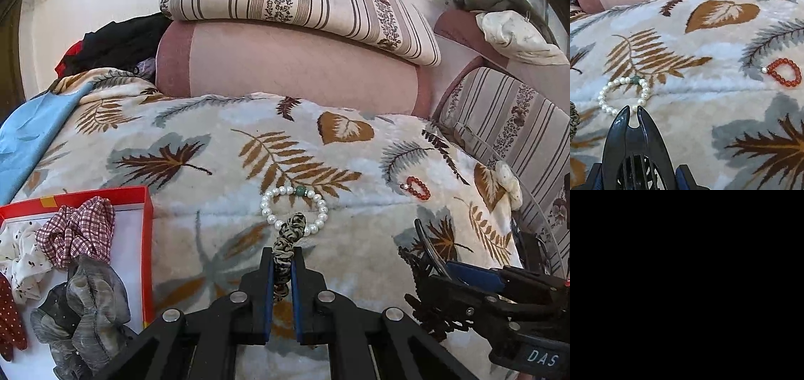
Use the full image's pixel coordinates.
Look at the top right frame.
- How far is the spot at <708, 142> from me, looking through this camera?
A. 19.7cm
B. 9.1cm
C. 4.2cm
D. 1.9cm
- A. 19.7cm
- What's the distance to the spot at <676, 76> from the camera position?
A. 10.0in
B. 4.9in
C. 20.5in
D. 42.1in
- A. 10.0in
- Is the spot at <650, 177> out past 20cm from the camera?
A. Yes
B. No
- B. No
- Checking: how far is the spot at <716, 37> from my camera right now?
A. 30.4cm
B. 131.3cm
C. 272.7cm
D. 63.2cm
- A. 30.4cm
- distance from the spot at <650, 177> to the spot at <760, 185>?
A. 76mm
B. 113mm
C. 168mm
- B. 113mm
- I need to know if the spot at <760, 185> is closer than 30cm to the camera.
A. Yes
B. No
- A. Yes
